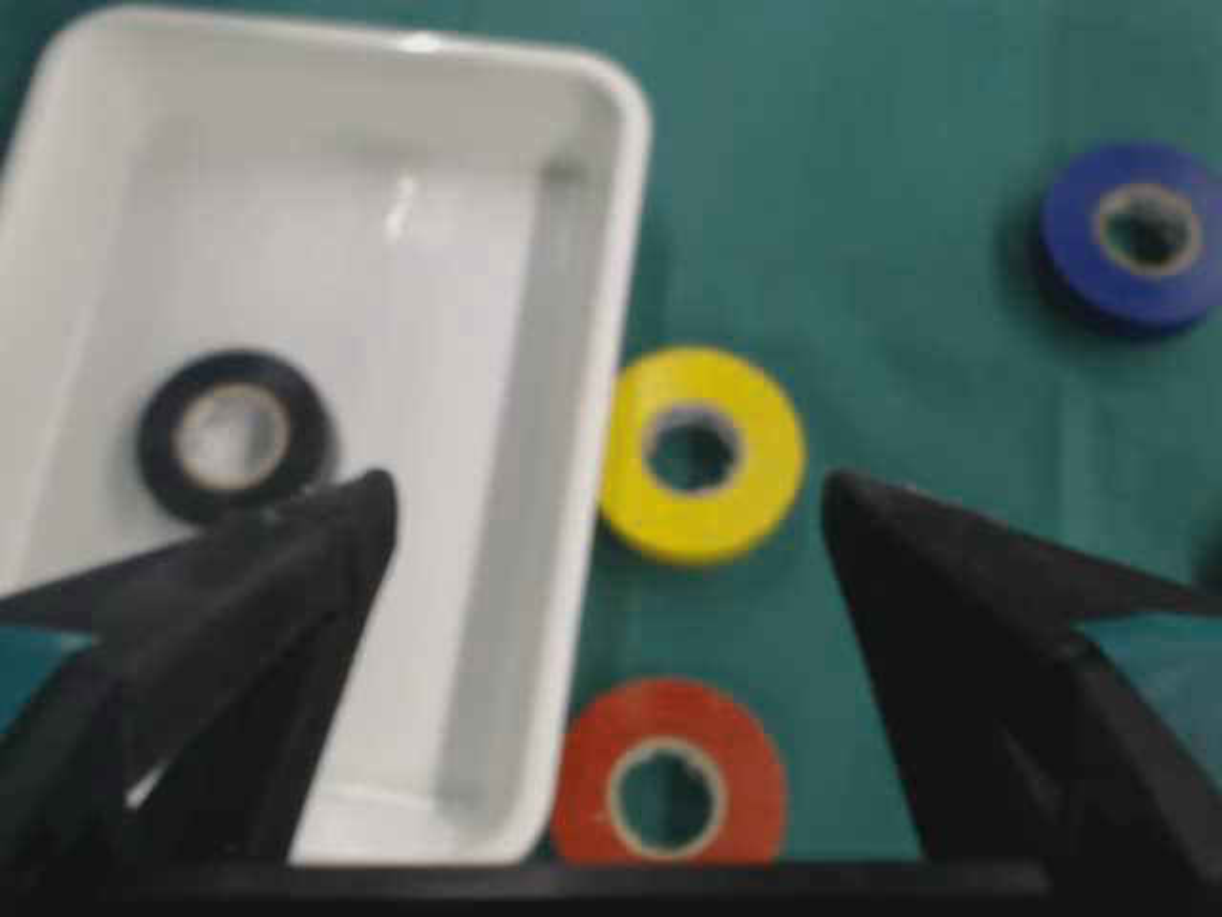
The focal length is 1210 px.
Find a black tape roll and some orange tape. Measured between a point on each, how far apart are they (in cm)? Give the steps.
Black tape roll: at (256, 383), depth ≈ 41.9 cm
Orange tape: at (684, 717), depth ≈ 38.7 cm
Difference in the image plane ≈ 18.1 cm
Depth difference = 41.9 - 38.7 = 3.2 cm
Distance = √(difference in the image plane² + depth difference²) = √(18.1² + 3.2²) = 18.4 cm
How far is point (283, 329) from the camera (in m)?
0.453
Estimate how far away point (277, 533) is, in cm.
12.9
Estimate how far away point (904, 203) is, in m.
0.465
